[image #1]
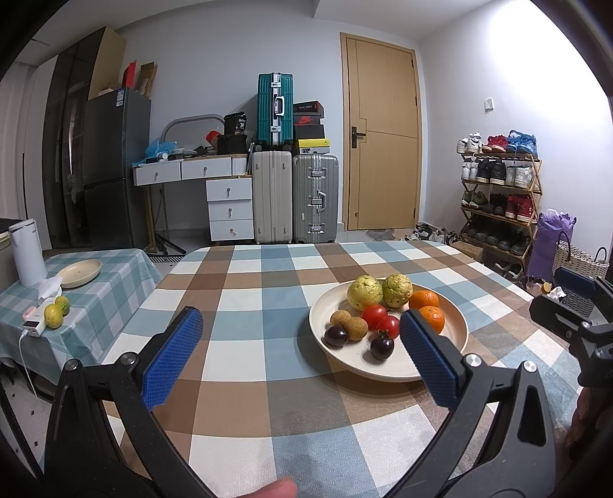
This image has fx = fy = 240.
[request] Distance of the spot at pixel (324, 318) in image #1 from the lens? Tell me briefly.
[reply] I'd say 0.33 m.
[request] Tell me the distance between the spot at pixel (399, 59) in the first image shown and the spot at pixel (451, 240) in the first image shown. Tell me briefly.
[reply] Estimated: 2.51 m.
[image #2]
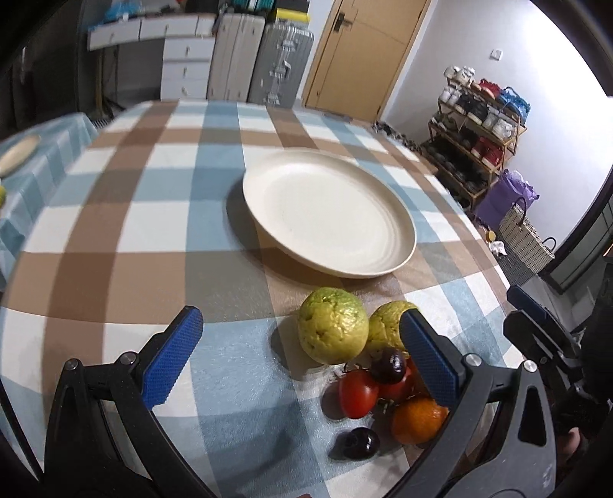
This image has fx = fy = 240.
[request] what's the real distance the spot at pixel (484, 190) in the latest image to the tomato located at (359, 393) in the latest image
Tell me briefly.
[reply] The distance is about 1.92 m.
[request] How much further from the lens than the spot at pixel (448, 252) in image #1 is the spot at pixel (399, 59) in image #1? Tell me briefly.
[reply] Just about 1.70 m.
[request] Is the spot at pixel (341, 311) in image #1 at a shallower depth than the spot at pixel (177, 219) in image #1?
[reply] Yes
